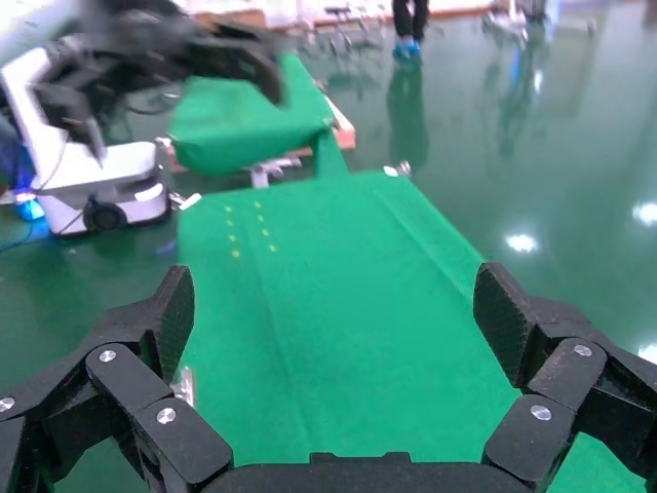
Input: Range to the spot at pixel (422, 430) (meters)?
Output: The depth is 0.558 m.
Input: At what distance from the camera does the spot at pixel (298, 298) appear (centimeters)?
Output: Roughly 76.0 cm from the viewpoint.
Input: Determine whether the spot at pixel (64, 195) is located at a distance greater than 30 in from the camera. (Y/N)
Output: Y.
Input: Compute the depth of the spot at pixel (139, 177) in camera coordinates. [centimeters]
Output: It's about 173.2 cm away.
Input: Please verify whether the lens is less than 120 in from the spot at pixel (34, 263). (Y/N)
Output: Y.
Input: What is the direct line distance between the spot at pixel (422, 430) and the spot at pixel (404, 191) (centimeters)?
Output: That's roughly 58.3 cm.
